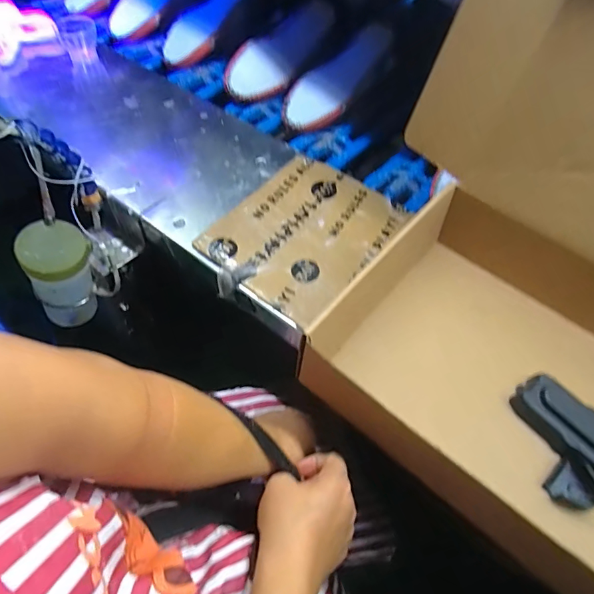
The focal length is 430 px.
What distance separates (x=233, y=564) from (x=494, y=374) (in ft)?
1.054

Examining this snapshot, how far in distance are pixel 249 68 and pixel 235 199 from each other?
301mm

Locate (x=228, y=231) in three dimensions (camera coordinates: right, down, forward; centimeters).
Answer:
(-8.4, -8.0, 51.9)

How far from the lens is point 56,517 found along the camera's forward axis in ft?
0.623

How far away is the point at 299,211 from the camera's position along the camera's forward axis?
0.550 meters

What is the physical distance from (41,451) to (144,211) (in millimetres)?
382

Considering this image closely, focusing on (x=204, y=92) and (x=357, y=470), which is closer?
(x=357, y=470)

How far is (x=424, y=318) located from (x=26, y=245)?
465mm

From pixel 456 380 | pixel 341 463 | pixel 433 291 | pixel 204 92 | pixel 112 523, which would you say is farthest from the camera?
pixel 204 92

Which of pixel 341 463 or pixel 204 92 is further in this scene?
pixel 204 92

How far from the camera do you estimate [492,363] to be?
1.532ft

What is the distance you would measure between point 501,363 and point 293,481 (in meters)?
0.271

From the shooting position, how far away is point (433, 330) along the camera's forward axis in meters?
0.498

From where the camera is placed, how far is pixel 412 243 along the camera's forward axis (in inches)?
17.26

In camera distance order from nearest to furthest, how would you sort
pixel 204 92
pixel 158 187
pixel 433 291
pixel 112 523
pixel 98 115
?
pixel 112 523 → pixel 433 291 → pixel 158 187 → pixel 98 115 → pixel 204 92

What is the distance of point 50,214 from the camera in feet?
1.636

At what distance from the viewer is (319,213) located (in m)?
0.553

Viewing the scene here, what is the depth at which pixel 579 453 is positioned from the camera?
0.373 m

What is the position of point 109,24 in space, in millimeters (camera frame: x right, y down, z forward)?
(-372, -540, 844)

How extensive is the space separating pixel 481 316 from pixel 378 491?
10.70 inches

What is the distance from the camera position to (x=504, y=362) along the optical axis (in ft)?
1.523

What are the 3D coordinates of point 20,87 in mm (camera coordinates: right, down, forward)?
(-460, -348, 700)

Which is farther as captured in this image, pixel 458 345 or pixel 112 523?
pixel 458 345
